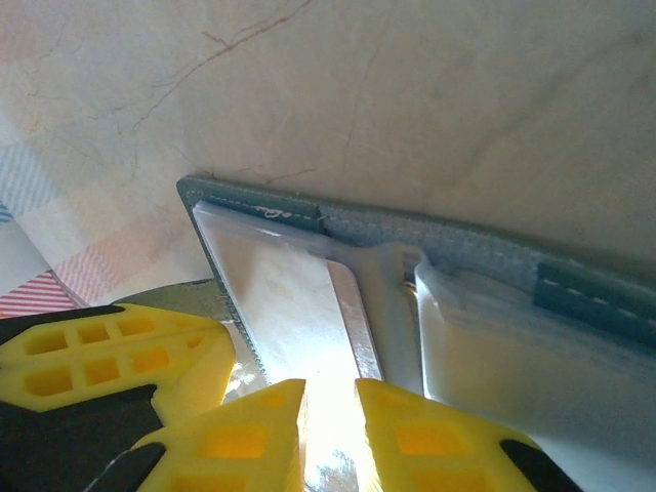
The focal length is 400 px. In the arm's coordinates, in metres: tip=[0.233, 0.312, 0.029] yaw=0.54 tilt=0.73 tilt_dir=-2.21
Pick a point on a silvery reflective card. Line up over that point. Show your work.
Silvery reflective card: at (277, 297)
Where the gripper would land: (354, 371)
Gap right in the picture ≈ -0.025 m
Gap up in the picture ≈ 0.009 m
Picture right, in the arm's axes = (cos(yaw), sin(yaw)) = (cos(0.54), sin(0.54)) = (0.858, 0.514)
Picture up, in the arm's axes = (-sin(yaw), cos(yaw)) = (-0.514, 0.858)
Move = gap right × picture right + gap up × picture up = -0.025 × (0.858, 0.514) + 0.009 × (-0.514, 0.858) = (-0.026, -0.005) m
Target = tip + move = (0.233, 0.312) + (-0.026, -0.005) = (0.207, 0.307) m
Distance to move = √((-0.026)² + (-0.005)²) = 0.026 m
Lined up to begin with (within 0.02 m)? 0.026 ≥ 0.02, so no
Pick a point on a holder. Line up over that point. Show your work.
Holder: at (267, 210)
Where the gripper would land: (354, 371)
Gap right in the picture ≈ -0.029 m
Gap up in the picture ≈ 0.033 m
Picture right, in the arm's axes = (cos(yaw), sin(yaw)) = (cos(0.54), sin(0.54)) = (0.858, 0.514)
Picture up, in the arm's axes = (-sin(yaw), cos(yaw)) = (-0.514, 0.858)
Move = gap right × picture right + gap up × picture up = -0.029 × (0.858, 0.514) + 0.033 × (-0.514, 0.858) = (-0.042, 0.013) m
Target = tip + move = (0.233, 0.312) + (-0.042, 0.013) = (0.191, 0.325) m
Distance to move = √((-0.042)² + 0.013²) = 0.044 m
Lined up to begin with (within 0.02 m)? 0.044 ≥ 0.02, so no
